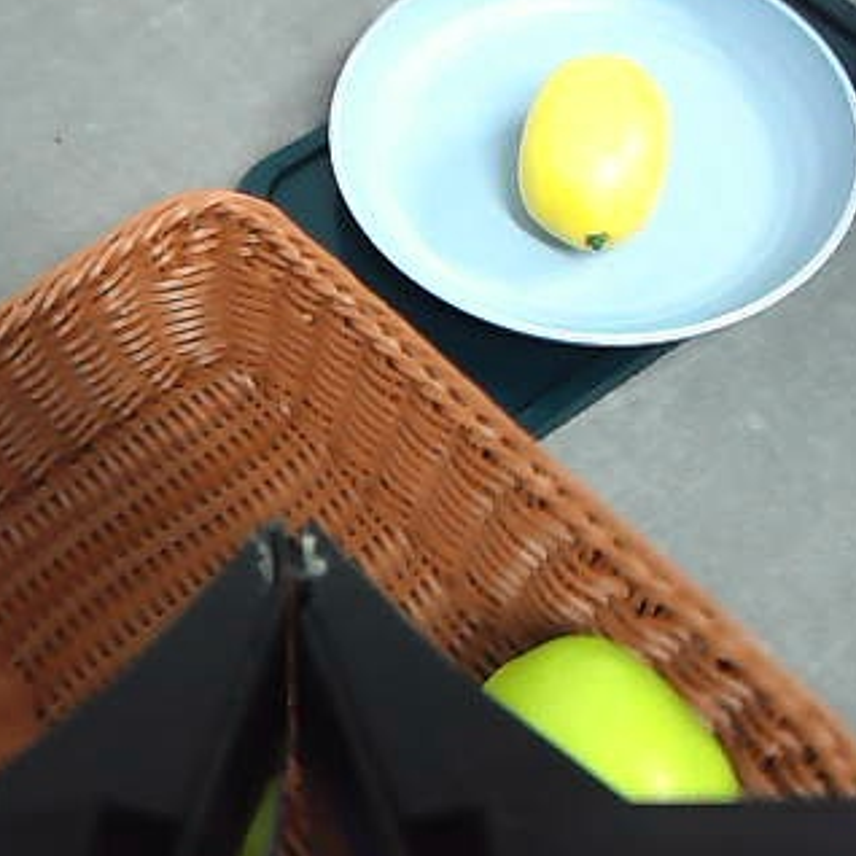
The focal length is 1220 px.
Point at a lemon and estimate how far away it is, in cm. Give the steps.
Pixel: (596, 149)
Endpoints: (594, 55), (594, 248)
Size in the image = 248 − 55 = 193 px
Physical size ≈ 7.4 cm
Distance from the camera = focal length × physical size ÷ size in the image = 1220 × 7.4 ÷ 193 = 46.8 cm
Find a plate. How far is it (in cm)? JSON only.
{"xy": [445, 103], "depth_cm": 51.7}
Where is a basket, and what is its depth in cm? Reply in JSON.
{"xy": [138, 450], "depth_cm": 44.0}
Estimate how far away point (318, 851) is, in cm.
10.8
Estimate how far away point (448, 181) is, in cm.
49.5
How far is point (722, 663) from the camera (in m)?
0.330
